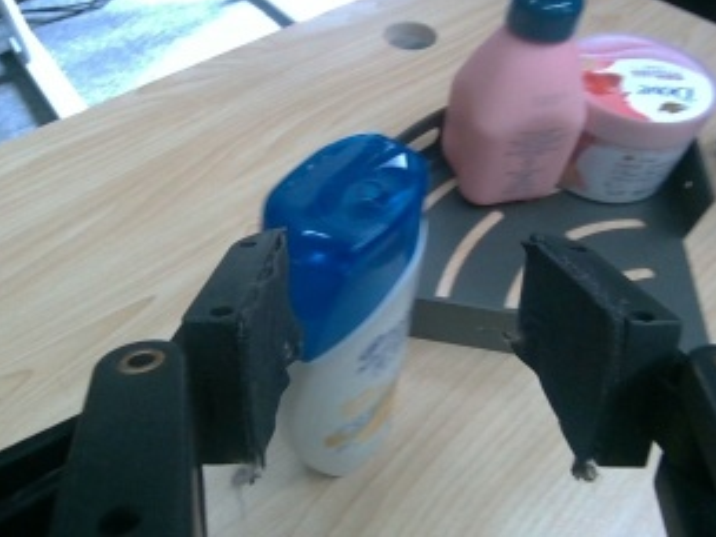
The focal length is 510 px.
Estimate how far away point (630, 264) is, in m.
0.318
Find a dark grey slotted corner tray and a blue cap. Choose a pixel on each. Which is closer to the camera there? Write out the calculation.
Dark grey slotted corner tray: at (663, 243), depth ≈ 32.8 cm
Blue cap: at (352, 300), depth ≈ 11.5 cm
Compare the depths: 11.5 < 32.8
Closer to the camera: blue cap
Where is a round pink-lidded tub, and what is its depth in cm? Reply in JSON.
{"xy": [632, 114], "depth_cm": 29.6}
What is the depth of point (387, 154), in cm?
13.1
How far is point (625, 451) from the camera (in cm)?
7.9
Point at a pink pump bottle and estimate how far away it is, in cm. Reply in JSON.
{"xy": [514, 123], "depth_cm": 28.4}
